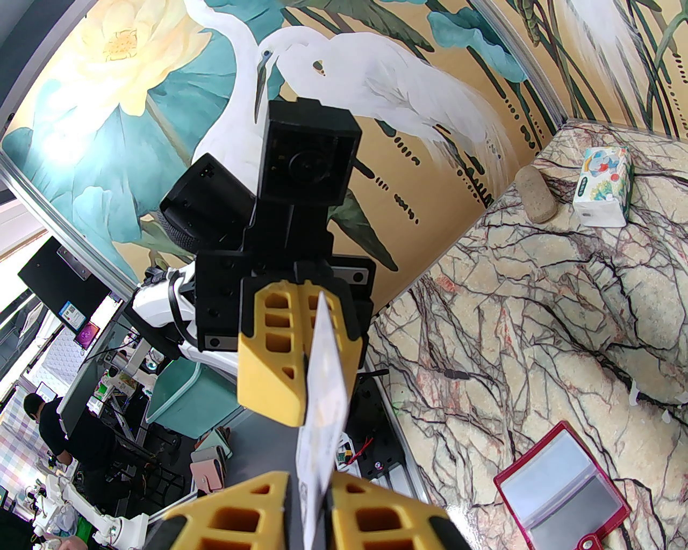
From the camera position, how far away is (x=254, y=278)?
17.0cm

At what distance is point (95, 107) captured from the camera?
568 millimetres

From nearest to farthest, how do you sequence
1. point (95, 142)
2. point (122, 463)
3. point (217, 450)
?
point (95, 142)
point (217, 450)
point (122, 463)

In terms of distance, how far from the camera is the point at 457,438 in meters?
0.40

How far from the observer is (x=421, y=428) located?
45.6cm

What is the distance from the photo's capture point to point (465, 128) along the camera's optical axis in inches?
26.26

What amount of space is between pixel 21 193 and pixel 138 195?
31.2 cm

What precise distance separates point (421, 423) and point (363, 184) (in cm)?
45.8

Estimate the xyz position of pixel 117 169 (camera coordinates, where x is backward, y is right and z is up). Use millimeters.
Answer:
(-627, -389, 218)

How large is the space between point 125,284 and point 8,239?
3.56m

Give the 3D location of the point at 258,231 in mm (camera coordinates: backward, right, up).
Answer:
(-201, -29, 26)

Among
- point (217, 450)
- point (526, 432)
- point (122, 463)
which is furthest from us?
point (122, 463)

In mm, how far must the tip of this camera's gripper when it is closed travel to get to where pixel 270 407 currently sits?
50

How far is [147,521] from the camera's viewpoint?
0.75 m

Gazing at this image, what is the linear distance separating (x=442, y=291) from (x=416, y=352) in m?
0.13

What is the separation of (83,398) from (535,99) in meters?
1.28

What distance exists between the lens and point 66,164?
602 mm

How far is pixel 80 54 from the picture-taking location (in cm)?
51.3

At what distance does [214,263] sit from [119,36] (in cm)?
67.6

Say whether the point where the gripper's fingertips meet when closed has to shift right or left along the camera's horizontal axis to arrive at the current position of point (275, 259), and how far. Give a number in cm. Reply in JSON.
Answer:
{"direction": "left", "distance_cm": 2.1}

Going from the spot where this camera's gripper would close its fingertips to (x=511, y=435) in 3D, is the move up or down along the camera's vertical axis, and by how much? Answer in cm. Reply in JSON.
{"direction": "down", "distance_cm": 13.6}

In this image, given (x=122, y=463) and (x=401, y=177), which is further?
(x=122, y=463)

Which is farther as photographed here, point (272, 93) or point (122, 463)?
point (122, 463)

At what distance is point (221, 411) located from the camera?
2.880 ft

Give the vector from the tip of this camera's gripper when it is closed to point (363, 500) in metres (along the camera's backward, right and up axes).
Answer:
(0.022, 0.009, 0.000)

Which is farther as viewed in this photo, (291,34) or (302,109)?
(291,34)

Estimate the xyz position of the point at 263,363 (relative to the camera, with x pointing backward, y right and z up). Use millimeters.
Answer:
(-134, -18, -33)
